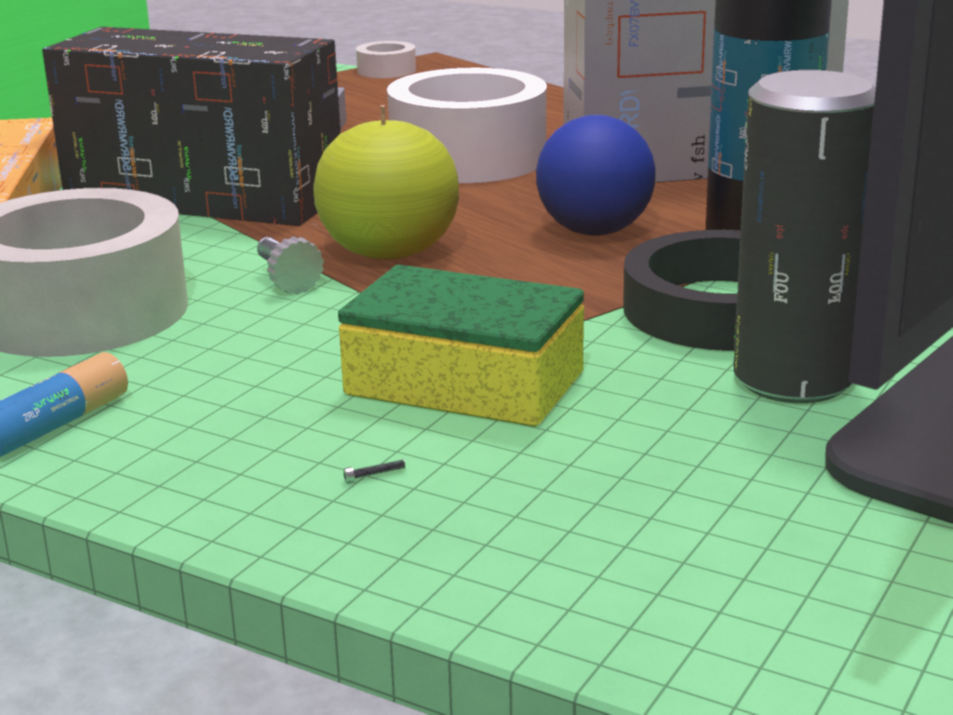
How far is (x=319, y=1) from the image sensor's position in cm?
616.5

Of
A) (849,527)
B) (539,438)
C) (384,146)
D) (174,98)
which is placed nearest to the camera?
(849,527)

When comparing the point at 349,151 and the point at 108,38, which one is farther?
the point at 108,38

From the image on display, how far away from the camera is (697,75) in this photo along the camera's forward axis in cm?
88.8

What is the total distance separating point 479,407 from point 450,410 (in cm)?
1.4

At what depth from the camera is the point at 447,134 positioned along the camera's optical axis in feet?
2.983

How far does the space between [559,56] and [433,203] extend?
4.508m

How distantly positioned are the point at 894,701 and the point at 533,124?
0.550 m

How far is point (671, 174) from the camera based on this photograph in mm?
911

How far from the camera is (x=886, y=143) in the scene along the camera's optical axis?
0.342 metres

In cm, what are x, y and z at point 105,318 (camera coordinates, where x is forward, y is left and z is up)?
(69.4, 17.5, 1.8)

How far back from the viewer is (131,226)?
2.480ft

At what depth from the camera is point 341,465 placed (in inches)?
23.27

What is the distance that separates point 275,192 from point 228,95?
60 millimetres

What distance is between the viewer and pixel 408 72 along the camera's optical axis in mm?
1179

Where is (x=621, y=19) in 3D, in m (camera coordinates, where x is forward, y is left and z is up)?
(0.866, -0.085, 0.199)

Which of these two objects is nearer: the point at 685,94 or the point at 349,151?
the point at 349,151
